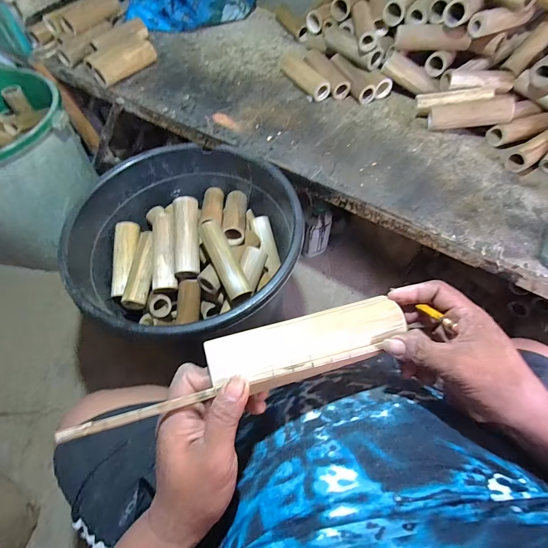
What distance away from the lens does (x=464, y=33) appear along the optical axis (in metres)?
0.778

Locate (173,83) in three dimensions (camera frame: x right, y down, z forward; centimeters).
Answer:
(-28.3, -54.1, 91.9)

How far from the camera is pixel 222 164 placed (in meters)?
0.821

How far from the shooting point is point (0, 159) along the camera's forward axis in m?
0.848

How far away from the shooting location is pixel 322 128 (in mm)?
835

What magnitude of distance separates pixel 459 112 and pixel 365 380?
2.571ft

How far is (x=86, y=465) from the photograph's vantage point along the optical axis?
1.584 ft

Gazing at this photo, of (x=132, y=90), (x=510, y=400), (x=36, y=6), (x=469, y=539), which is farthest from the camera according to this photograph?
(x=36, y=6)

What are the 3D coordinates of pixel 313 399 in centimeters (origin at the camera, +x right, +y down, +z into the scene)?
(3.9, 12.1, 32.4)

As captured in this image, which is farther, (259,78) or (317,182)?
(259,78)

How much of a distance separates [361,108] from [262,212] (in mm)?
400

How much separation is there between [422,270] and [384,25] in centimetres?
75.2

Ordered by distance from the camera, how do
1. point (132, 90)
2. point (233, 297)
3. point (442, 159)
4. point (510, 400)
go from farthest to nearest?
point (132, 90) > point (442, 159) > point (233, 297) > point (510, 400)

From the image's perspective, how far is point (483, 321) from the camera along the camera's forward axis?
0.892 ft

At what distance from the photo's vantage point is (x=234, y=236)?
0.776 meters

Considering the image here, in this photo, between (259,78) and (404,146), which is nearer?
(404,146)

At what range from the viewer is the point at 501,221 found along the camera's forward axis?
0.678 m

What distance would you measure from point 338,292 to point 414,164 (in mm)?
555

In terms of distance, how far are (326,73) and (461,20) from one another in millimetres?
334

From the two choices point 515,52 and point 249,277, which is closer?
point 249,277

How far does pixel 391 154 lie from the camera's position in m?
0.785

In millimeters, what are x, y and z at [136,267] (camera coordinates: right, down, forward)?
(-308, -16, 745)

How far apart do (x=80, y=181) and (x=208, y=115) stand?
0.503 meters
